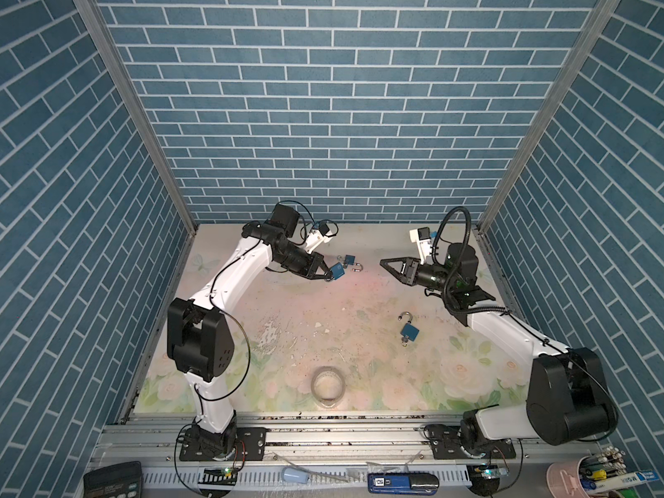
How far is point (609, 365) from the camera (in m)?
0.719
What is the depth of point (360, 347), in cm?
91.8
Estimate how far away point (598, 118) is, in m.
0.746
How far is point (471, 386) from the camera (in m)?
0.849
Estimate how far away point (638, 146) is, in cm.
65.1
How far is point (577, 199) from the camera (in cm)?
80.4
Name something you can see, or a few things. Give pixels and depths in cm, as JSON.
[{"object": "blue padlock", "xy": [408, 331], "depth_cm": 94.2}, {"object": "clear tape roll", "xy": [328, 383], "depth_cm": 84.8}]
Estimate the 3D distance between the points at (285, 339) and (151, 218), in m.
0.582
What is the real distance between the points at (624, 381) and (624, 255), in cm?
28.1
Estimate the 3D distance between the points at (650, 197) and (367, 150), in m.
0.689
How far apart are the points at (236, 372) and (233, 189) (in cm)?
63.8
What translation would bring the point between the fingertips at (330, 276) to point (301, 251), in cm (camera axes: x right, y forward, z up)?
-7.2, -7.2, 6.6
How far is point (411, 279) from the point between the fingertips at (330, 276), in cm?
21.2
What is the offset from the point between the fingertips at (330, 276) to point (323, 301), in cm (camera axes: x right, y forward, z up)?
-2.3, 19.9, -10.0
